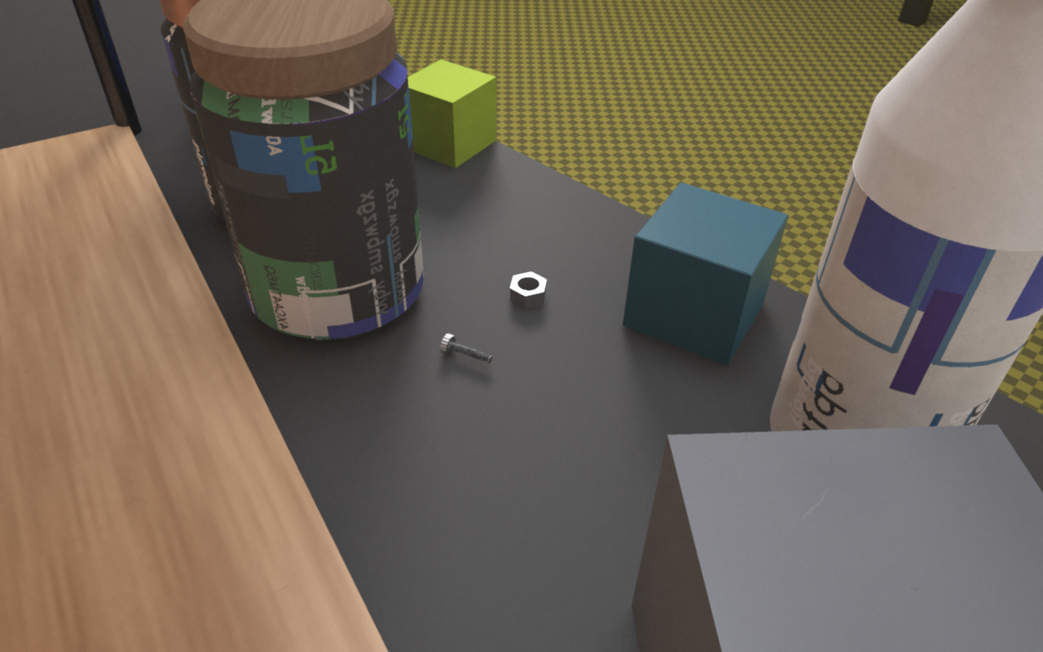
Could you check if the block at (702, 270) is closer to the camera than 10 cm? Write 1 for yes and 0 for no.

0

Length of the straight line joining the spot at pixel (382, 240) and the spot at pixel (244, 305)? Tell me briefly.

Approximately 7 cm.

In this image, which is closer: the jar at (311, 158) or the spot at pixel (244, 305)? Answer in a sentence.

The nearer one is the jar at (311, 158).

